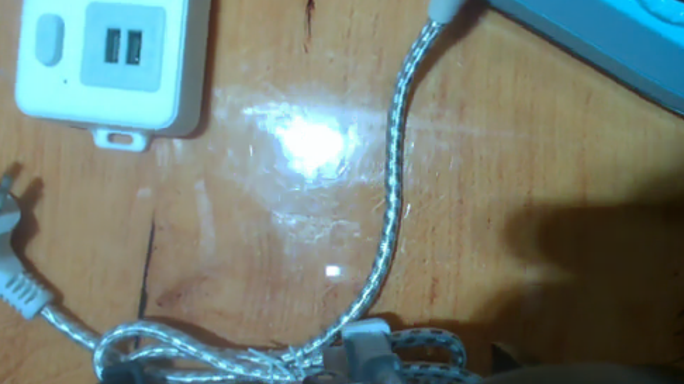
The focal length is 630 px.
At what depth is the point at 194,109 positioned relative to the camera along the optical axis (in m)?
0.272

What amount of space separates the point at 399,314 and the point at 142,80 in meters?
0.147

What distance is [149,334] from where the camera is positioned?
0.900 ft

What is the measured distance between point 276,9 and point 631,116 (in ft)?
0.514

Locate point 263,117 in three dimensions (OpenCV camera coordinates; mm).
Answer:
(-36, -34, 290)

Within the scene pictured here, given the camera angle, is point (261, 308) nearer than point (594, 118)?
No

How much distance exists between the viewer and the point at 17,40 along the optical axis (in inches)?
12.35

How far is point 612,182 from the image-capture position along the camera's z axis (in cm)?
26.3

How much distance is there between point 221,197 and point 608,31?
17.1 cm

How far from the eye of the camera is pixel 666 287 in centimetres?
25.7

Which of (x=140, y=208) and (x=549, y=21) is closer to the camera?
(x=549, y=21)

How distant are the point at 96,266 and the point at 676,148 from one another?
0.849 ft

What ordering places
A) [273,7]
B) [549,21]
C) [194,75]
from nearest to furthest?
[549,21] → [194,75] → [273,7]

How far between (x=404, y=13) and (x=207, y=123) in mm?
101

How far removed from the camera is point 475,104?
0.274m

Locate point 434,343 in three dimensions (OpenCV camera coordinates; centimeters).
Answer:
(3.7, 6.1, 25.7)

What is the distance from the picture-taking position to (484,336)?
26.8 centimetres

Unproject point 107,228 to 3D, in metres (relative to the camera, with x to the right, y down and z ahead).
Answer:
(-0.113, 0.018, 0.301)

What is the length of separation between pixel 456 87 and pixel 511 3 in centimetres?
4.0

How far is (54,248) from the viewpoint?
0.306 metres

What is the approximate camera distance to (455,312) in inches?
10.67

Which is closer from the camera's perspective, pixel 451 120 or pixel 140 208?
pixel 451 120

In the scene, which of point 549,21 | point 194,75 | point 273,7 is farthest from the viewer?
point 273,7
